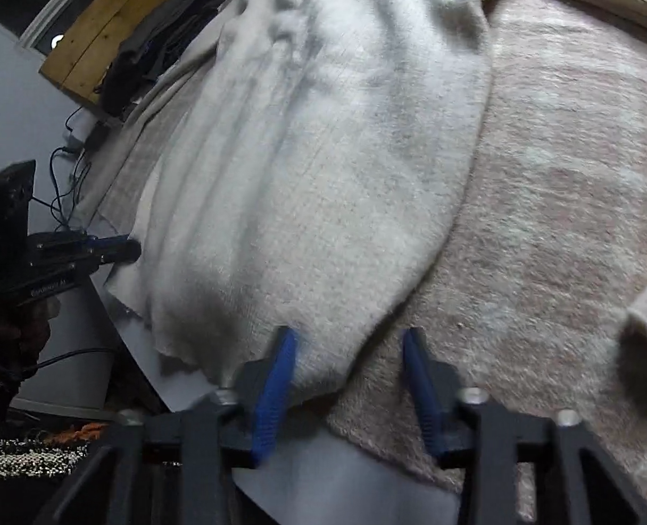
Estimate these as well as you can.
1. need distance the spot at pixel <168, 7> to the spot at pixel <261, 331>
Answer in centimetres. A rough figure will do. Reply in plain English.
The real-world distance between the spot at pixel <168, 7> and the spot at pixel <261, 331> is approximately 58 cm.
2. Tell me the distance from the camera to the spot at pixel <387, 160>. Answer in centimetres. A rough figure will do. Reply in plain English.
Measured from the camera, the spot at pixel <387, 160> is 14 cm away.
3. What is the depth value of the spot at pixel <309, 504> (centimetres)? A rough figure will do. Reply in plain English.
The depth of the spot at pixel <309, 504> is 12 cm.
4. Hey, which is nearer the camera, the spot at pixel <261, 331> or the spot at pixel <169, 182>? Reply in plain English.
Weighing the spot at pixel <261, 331> against the spot at pixel <169, 182> for camera distance, the nearer is the spot at pixel <261, 331>.
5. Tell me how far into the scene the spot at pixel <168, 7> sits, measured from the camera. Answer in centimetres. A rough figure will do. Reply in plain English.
The spot at pixel <168, 7> is at a depth of 39 cm.
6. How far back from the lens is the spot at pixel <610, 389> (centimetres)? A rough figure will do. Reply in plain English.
The camera's distance to the spot at pixel <610, 389> comes out to 7 cm.
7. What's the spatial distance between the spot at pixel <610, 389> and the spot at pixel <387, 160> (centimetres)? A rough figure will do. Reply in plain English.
From the spot at pixel <610, 389> to the spot at pixel <387, 160> it is 13 cm.
